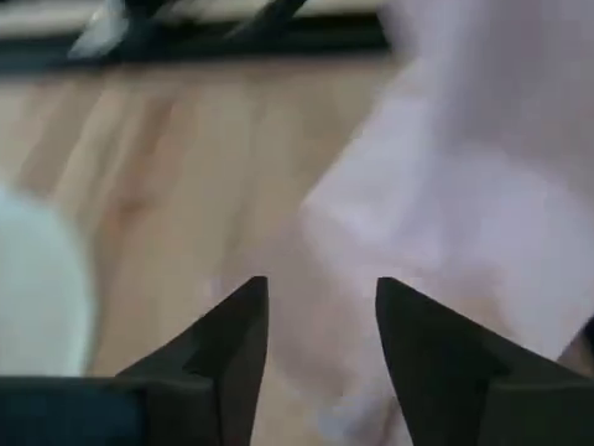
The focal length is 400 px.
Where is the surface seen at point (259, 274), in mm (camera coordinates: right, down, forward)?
(-29, 39, 305)

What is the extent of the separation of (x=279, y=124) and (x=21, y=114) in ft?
0.979

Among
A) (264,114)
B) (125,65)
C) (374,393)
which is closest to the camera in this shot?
(374,393)

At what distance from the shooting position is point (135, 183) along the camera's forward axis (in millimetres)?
369

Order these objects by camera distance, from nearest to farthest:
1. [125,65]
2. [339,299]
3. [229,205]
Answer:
[339,299] < [229,205] < [125,65]

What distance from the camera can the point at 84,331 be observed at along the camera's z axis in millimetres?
279

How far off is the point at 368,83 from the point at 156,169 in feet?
0.810

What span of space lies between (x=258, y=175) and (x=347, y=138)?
97mm

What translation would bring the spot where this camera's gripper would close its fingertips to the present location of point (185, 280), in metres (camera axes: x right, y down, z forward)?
(-0.093, 0.024, 0.194)

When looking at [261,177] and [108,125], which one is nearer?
[261,177]

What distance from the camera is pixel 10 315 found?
28.9cm

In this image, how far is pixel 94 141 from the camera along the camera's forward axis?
410 millimetres

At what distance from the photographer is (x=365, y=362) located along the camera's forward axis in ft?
0.850

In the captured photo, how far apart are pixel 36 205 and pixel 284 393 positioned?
283 millimetres

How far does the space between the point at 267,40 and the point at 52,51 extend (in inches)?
10.82

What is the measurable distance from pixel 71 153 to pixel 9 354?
211 mm

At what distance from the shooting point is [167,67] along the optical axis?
49.0 centimetres

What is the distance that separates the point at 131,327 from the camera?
282 mm

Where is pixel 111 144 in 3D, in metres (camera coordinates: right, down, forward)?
(-0.190, -0.081, 0.405)

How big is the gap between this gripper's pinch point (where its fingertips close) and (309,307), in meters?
0.180

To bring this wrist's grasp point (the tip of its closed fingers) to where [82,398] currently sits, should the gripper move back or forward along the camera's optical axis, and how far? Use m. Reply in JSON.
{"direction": "back", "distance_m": 0.076}

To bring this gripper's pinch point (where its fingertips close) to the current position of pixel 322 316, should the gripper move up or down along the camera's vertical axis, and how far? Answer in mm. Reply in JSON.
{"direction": "down", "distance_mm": 45}

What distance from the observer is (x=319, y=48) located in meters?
0.480

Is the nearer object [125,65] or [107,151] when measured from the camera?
[107,151]

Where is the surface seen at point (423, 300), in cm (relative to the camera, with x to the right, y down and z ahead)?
(2.8, 1.7, 8.9)

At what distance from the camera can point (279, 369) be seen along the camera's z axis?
0.853ft

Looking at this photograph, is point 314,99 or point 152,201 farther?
point 314,99
